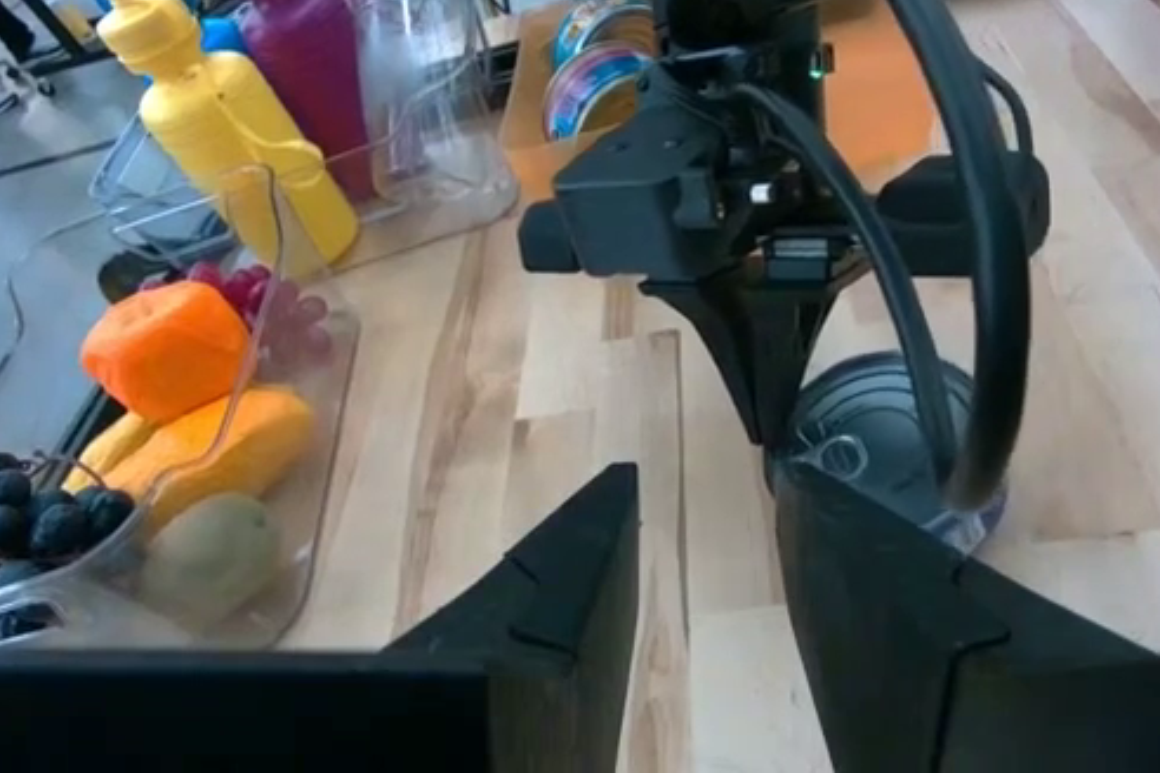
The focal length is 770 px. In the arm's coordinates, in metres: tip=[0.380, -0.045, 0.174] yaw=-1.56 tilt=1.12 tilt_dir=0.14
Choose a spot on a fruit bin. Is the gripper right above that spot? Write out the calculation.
Fruit bin: pixel (119, 604)
Going straight down, the gripper lands: below the picture
Offset right in the picture ≈ -0.259 m
Offset up in the picture ≈ 0.070 m
Picture right, in the arm's axes = (cos(yaw), sin(yaw)) = (cos(-1.56), sin(-1.56)) = (0.011, -1.000)
Picture up, in the arm's axes = (-sin(yaw), cos(yaw)) = (1.000, 0.011)
Move = offset right · picture right + offset up · picture up = -0.259 · (0.011, -1.000) + 0.070 · (1.000, 0.011) = (0.067, 0.260) m
New position = tip + move = (0.380, -0.045) + (0.067, 0.260) = (0.447, 0.215) m
Distance to move = √(0.067² + 0.260²) = 0.268 m
Lined up (within 0.02 m)? 0.268 ≥ 0.02, so no
